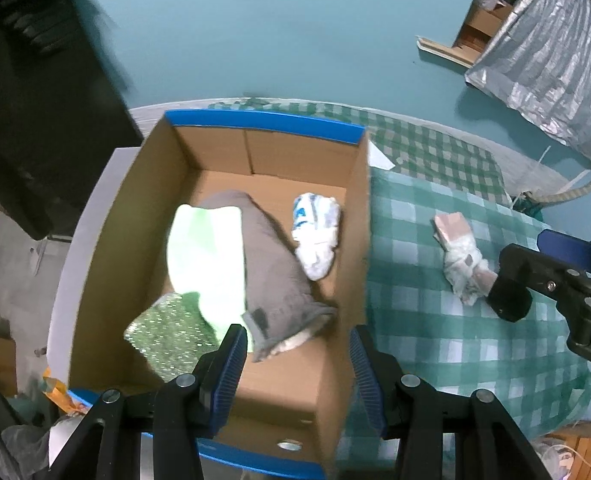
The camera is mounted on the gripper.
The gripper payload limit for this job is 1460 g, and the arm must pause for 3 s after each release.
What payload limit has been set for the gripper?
The gripper payload limit is 1460 g.
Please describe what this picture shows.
The picture shows an open cardboard box holding several pieces of fabric beside a green and white checkered cloth, with black robotic gripper parts in the foreground.
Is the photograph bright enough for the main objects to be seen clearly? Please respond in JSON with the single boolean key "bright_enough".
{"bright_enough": true}
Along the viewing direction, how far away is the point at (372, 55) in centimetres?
60.7 centimeters
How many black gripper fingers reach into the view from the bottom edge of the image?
Two black gripper fingers reach into the view from the bottom edge.
